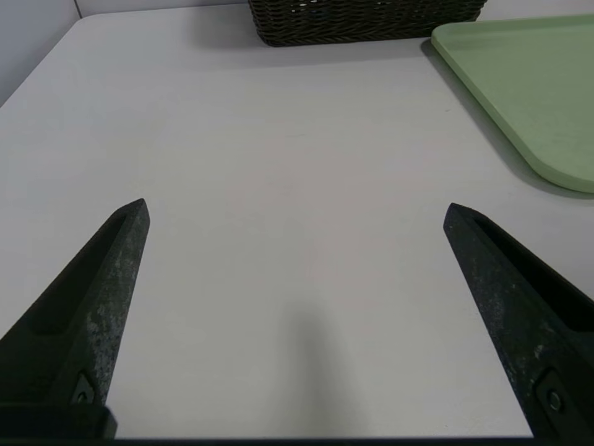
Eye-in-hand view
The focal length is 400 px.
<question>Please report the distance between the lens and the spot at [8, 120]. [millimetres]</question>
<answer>The camera sees the spot at [8, 120] at a depth of 337 millimetres.</answer>
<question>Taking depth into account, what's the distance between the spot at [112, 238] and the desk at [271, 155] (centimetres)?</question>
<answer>The real-world distance between the spot at [112, 238] and the desk at [271, 155] is approximately 20.5 centimetres.</answer>
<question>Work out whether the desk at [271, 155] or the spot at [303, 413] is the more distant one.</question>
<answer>Of the desk at [271, 155] and the spot at [303, 413], the camera is farther from the desk at [271, 155].</answer>
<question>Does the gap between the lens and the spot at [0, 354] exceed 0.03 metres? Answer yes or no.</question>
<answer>Yes.</answer>
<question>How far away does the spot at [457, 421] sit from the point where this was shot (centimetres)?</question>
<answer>The spot at [457, 421] has a depth from the camera of 16.5 centimetres.</answer>
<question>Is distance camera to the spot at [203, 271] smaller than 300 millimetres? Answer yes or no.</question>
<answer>Yes.</answer>
